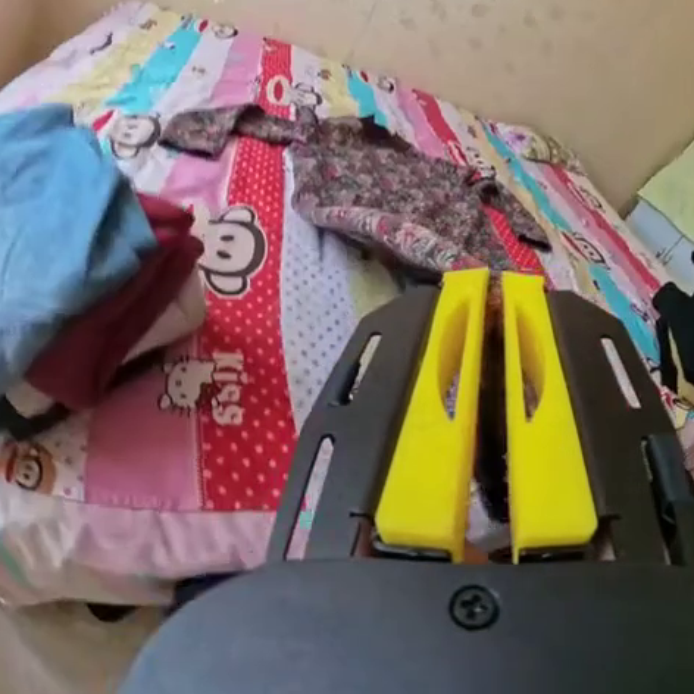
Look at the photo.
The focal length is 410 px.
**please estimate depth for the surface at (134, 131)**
around 87.7 centimeters

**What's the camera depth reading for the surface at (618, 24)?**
around 141.8 centimeters

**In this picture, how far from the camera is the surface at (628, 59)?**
around 157.6 centimeters

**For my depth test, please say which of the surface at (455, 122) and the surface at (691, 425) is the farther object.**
the surface at (455, 122)

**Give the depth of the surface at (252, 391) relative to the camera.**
around 59.5 centimeters

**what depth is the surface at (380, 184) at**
around 104.3 centimeters

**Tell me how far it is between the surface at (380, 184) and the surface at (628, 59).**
around 192.0 centimeters

